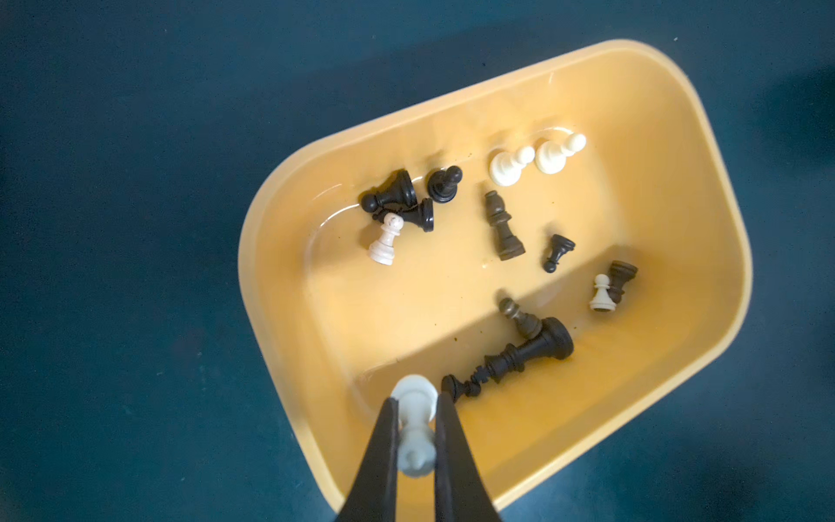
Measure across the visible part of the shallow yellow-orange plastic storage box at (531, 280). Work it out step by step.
Actual size ≈ 23.8 cm
Endpoints: (270, 374), (737, 207)
Size in pixels = √((737 - 270)² + (374 - 207)²) = 496 px
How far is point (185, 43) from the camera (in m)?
0.166
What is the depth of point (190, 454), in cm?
15.9
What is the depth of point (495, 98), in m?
0.142
